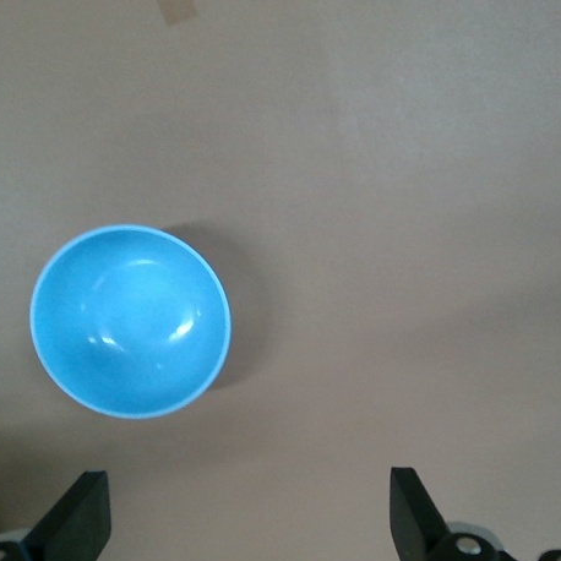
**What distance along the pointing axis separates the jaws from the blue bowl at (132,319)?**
About 20.6 cm

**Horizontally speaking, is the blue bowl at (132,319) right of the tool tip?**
No

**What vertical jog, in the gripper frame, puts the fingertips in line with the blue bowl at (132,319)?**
2.9 cm up

